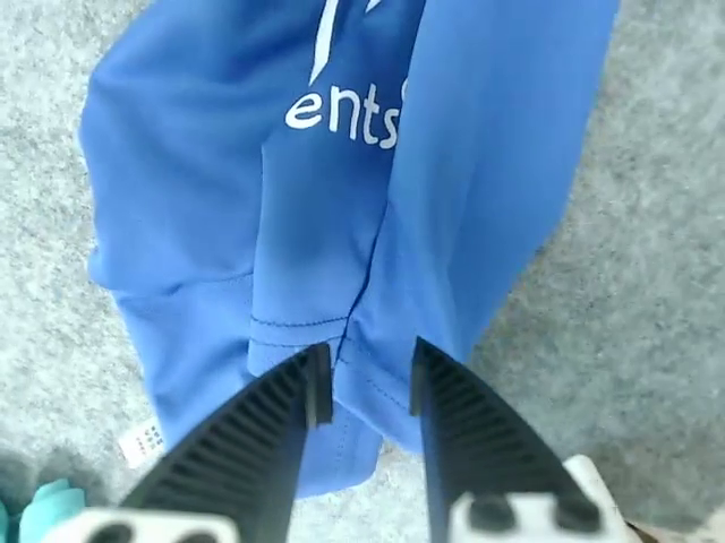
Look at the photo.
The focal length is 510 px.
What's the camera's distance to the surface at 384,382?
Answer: 0.180 m.
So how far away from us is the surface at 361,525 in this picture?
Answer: 0.220 m.
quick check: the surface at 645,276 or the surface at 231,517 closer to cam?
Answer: The surface at 231,517.
